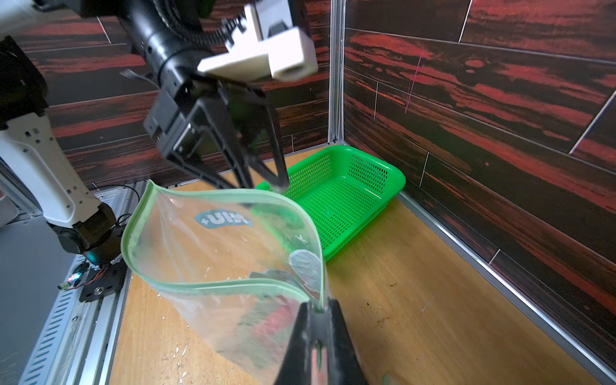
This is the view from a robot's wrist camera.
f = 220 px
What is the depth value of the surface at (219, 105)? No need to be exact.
17 cm
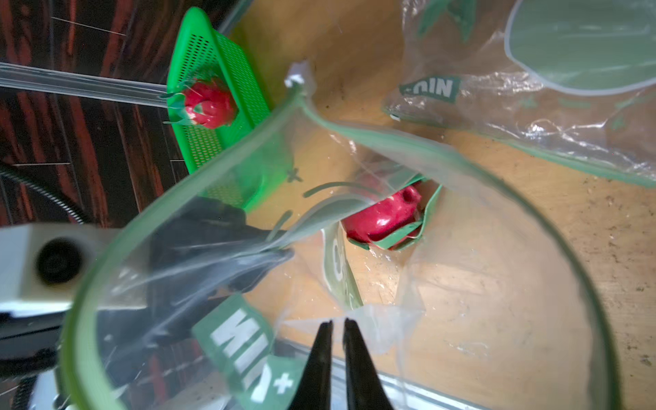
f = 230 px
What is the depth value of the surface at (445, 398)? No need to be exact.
35 cm
